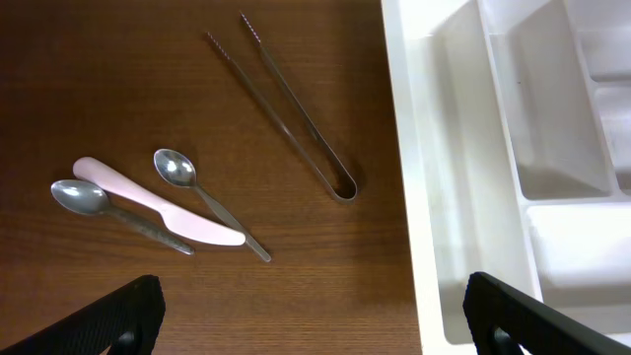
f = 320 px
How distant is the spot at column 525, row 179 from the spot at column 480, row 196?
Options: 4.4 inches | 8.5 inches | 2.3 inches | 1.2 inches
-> 2.3 inches
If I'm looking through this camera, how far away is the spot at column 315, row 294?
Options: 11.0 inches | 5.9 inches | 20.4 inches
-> 11.0 inches
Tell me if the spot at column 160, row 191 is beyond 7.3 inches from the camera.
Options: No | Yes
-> Yes
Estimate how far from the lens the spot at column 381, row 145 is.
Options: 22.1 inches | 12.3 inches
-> 12.3 inches
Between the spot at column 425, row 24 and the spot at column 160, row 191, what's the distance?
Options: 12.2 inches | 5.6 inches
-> 12.2 inches
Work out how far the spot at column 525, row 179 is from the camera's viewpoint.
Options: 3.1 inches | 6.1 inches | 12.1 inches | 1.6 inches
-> 12.1 inches
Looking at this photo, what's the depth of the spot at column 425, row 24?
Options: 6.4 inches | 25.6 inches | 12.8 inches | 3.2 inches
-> 12.8 inches
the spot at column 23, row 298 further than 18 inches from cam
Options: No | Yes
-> No
